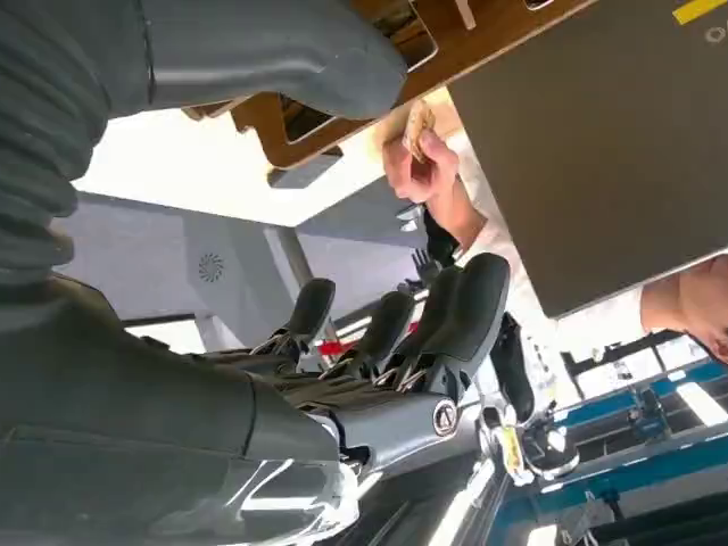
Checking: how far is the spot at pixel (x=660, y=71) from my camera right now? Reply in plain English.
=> Roughly 286 millimeters.
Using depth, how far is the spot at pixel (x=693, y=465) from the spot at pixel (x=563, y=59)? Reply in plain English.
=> I'd say 4726 millimeters.
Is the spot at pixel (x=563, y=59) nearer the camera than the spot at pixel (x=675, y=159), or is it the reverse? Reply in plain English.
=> The nearer one is the spot at pixel (x=675, y=159).
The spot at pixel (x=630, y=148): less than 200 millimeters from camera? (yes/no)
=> no
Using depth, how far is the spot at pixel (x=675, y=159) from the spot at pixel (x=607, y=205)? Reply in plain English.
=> It's about 44 millimeters.
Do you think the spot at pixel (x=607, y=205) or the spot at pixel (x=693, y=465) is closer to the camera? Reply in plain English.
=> It's the spot at pixel (x=607, y=205).
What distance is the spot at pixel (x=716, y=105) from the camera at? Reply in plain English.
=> About 264 millimeters from the camera.
